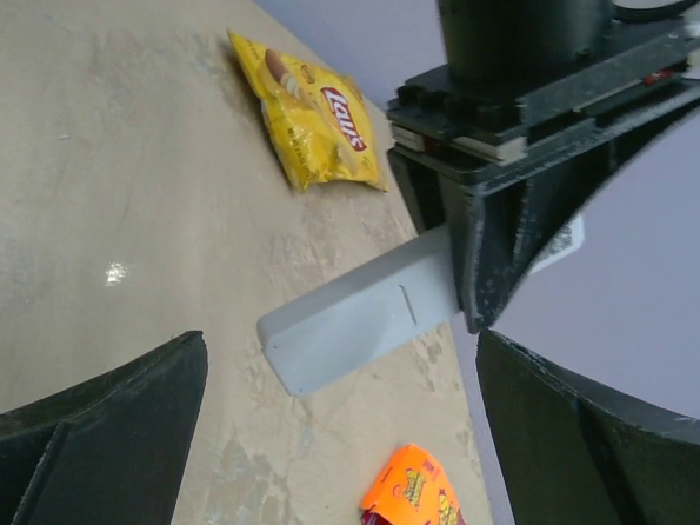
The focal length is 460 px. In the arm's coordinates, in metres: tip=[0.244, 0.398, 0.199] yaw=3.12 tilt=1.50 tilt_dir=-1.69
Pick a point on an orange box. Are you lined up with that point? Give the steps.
Orange box: at (412, 520)
Spot straight below the gripper: (68, 432)
Offset right in the image: about 0.284 m
Offset up in the image: about -0.023 m
Image right, in the arm's axes = (cos(yaw), sin(yaw)) = (cos(3.12), sin(3.12)) = (-1.000, 0.022)
Image up, in the arm's axes = (-sin(yaw), cos(yaw)) = (-0.022, -1.000)
Move = offset right * image right + offset up * image up = 0.284 * (-1.000, 0.022) + (-0.023) * (-0.022, -1.000) = (-0.283, 0.029) m
New position = tip + move = (0.244, 0.398) + (-0.283, 0.029) = (-0.039, 0.427) m
Distance to move = sqrt((-0.283)^2 + 0.029^2) = 0.284 m
Lined up (within 0.02 m)? 0.284 >= 0.02, so no
